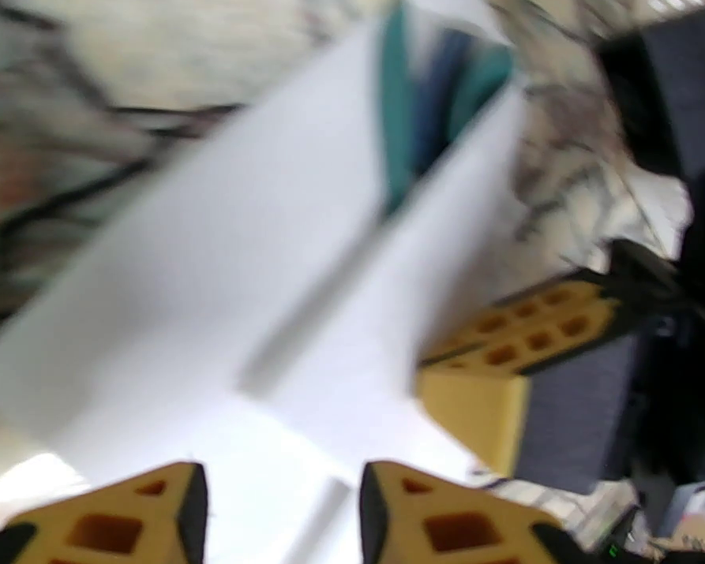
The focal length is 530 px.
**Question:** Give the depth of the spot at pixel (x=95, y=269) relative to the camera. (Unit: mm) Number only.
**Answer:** 107

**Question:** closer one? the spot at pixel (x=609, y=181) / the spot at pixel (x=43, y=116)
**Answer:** spot at pixel (x=43, y=116)

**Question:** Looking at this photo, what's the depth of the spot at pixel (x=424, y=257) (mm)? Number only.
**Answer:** 158

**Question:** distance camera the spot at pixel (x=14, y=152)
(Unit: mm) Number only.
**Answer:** 91

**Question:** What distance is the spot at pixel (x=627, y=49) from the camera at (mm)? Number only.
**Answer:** 114

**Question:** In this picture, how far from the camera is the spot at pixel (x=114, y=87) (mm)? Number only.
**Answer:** 102

